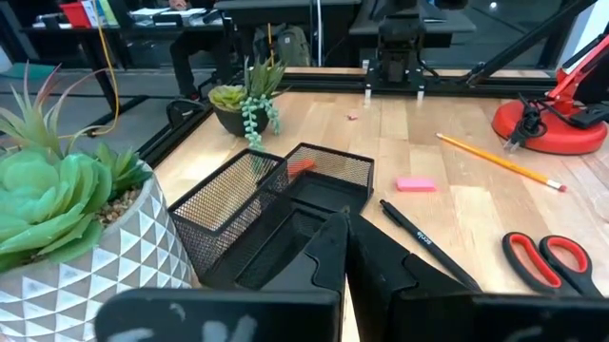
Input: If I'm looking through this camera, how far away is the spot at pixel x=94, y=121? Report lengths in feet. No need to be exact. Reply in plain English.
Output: Measured from the camera, the spot at pixel x=94, y=121 is 8 ft away.
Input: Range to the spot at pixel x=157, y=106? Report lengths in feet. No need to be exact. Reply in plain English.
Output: In this image, the depth of the spot at pixel x=157, y=106 is roughly 9 ft.
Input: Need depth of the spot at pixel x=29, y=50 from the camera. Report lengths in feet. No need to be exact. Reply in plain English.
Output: The scene depth at the spot at pixel x=29, y=50 is 12 ft.
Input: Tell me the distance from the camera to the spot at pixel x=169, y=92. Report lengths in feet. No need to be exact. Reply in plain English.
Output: Measured from the camera, the spot at pixel x=169, y=92 is 10 ft away.
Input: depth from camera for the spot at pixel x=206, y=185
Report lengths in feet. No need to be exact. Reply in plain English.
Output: The distance between the lens and the spot at pixel x=206, y=185 is 1 ft.
